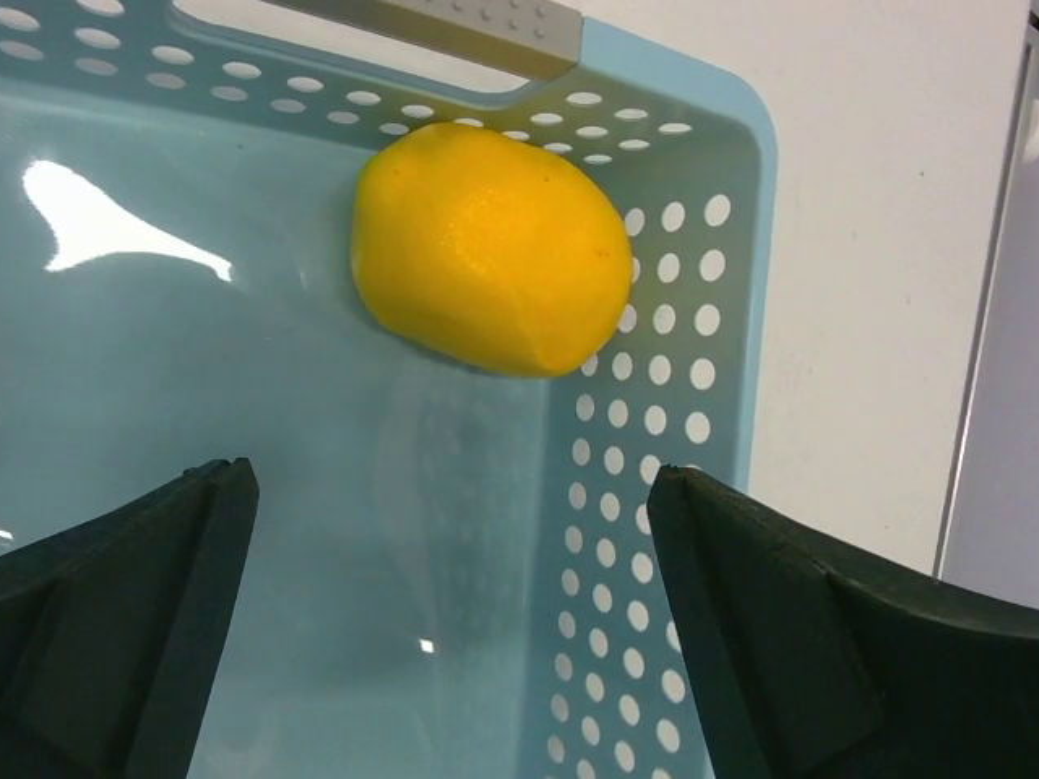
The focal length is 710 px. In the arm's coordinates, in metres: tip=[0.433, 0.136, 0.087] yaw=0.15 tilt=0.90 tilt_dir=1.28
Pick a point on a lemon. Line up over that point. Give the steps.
Lemon: pixel (491, 250)
Spot straight below the gripper: (337, 429)
Error right in the picture ≈ 0.018 m
Error up in the picture ≈ 0.049 m
Picture right, in the arm's axes = (cos(yaw), sin(yaw)) = (cos(0.15), sin(0.15)) = (0.989, 0.149)
Picture up, in the arm's axes = (-sin(yaw), cos(yaw)) = (-0.149, 0.989)
Move = error right * picture right + error up * picture up = 0.018 * (0.989, 0.149) + 0.049 * (-0.149, 0.989) = (0.011, 0.051) m
Target = tip + move = (0.433, 0.136) + (0.011, 0.051) = (0.444, 0.187) m
Length of the move = sqrt(0.011^2 + 0.051^2) = 0.052 m
Lined up to begin with (within 0.02 m)? 0.052 >= 0.02, so no
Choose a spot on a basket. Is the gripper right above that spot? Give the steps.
Basket: pixel (70, 166)
Spot straight below the gripper: (337, 429)
Error right in the picture ≈ -0.069 m
Error up in the picture ≈ 0.071 m
Picture right, in the arm's axes = (cos(yaw), sin(yaw)) = (cos(0.15), sin(0.15)) = (0.989, 0.149)
Picture up, in the arm's axes = (-sin(yaw), cos(yaw)) = (-0.149, 0.989)
Move = error right * picture right + error up * picture up = -0.069 * (0.989, 0.149) + 0.071 * (-0.149, 0.989) = (-0.079, 0.060) m
Target = tip + move = (0.433, 0.136) + (-0.079, 0.060) = (0.354, 0.196) m
Length of the move = sqrt((-0.079)^2 + 0.060^2) = 0.099 m
Lined up (within 0.02 m)? 0.099 >= 0.02, so no
